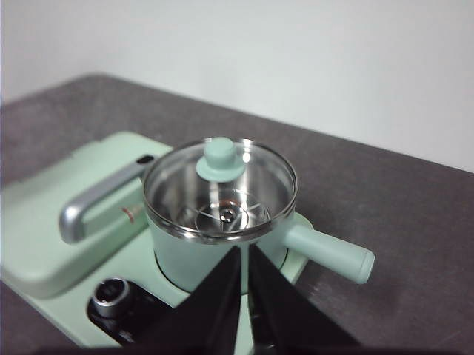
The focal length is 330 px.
Question: What is the maximum extent of the lid at pixel (218, 190)?
Answer: 15.7 centimeters

